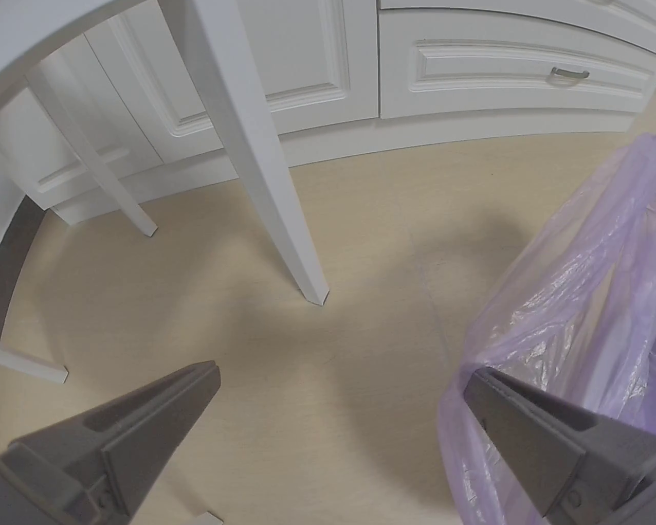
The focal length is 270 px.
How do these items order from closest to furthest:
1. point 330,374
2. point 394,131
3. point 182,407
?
point 182,407 → point 330,374 → point 394,131

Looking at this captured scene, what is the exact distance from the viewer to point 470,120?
0.433 metres

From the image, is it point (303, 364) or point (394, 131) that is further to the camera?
point (394, 131)

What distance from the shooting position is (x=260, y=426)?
0.296m

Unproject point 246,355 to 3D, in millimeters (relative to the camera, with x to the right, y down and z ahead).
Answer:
(-108, 125, 341)

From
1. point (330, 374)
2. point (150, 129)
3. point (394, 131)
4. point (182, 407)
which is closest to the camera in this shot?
point (182, 407)

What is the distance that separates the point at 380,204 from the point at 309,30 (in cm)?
28.5

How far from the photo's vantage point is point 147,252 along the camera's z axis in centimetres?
45.1

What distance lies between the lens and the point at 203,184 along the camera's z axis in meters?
0.506

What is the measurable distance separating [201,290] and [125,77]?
34.8cm

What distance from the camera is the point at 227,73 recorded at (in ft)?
0.333

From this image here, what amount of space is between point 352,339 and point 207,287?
0.769 feet

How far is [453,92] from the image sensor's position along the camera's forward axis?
374 mm

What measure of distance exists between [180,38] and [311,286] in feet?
0.849

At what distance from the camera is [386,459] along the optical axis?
0.859 feet

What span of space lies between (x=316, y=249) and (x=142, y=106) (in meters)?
0.362

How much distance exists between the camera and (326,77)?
0.342 metres

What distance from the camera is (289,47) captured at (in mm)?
295

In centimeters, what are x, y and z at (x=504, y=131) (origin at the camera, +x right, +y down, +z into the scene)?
(37.7, -27.4, 46.0)

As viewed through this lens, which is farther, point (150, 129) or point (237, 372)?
point (150, 129)

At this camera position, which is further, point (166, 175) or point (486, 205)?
point (166, 175)

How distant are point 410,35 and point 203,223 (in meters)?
0.463

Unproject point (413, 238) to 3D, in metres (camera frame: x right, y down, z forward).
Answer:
(0.130, -0.035, 0.392)
